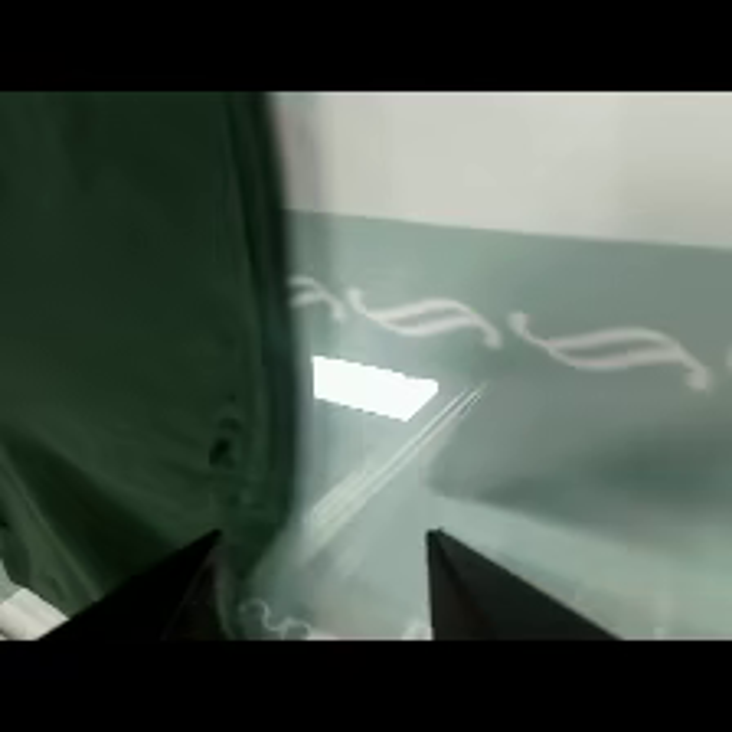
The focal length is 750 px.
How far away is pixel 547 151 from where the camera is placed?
11.3cm

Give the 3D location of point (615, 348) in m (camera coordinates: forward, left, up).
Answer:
(0.123, -0.049, 0.010)

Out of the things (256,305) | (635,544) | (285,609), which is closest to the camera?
(635,544)

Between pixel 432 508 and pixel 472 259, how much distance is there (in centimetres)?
6.4

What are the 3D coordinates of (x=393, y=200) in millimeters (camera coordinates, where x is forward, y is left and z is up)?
(136, -14, 38)

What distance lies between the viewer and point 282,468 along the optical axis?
0.205 m

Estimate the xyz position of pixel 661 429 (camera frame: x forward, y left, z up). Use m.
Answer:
(0.125, -0.057, -0.004)

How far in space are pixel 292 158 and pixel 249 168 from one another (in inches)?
0.47

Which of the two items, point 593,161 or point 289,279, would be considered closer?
point 593,161

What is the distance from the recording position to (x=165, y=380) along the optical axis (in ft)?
0.713

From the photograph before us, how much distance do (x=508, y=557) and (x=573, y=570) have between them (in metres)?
0.016

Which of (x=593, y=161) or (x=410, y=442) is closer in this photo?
(x=593, y=161)

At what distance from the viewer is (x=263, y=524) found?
0.228 metres

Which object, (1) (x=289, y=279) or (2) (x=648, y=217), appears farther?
(1) (x=289, y=279)

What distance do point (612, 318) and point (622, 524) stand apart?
0.042 m

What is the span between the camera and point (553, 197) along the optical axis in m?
0.116

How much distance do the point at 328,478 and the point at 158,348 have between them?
0.061 m

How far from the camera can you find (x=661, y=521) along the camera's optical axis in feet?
0.440

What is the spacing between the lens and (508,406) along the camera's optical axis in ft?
0.471

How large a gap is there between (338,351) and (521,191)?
59mm

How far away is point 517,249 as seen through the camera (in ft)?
0.410

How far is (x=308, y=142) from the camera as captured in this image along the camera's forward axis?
14.2 cm

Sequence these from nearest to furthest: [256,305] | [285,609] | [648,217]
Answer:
[648,217]
[256,305]
[285,609]
